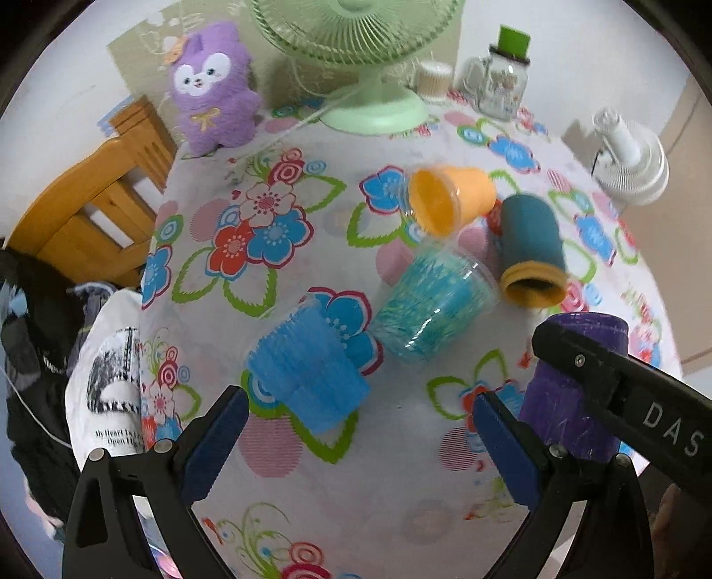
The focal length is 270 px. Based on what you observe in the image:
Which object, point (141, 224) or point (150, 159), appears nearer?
point (150, 159)

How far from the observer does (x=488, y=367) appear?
21.5cm

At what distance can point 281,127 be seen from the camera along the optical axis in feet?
1.154

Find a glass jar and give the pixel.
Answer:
(503, 84)

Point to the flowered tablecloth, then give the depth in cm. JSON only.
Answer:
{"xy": [266, 311], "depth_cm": 24.2}

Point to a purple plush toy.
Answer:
(208, 84)

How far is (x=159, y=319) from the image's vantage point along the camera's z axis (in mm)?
243

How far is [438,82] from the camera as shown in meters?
0.332

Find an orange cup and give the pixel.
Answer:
(450, 205)

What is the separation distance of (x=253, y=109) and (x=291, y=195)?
0.189 meters

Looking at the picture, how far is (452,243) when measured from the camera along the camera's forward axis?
260 millimetres

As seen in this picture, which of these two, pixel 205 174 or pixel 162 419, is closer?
pixel 162 419

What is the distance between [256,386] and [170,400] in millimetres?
101

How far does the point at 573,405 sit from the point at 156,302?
368 millimetres

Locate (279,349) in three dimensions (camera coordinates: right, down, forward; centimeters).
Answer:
(-4.8, 2.4, 16.1)

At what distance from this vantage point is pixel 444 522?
0.169 metres

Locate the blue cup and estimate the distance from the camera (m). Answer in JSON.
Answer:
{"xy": [307, 369], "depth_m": 0.163}

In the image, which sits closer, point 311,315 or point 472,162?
point 311,315

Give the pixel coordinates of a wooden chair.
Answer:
(89,214)

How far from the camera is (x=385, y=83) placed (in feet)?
1.177

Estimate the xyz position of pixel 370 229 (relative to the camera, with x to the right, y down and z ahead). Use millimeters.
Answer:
(12, -82, 269)

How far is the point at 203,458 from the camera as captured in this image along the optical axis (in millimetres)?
70

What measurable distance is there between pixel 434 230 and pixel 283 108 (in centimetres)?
36.9
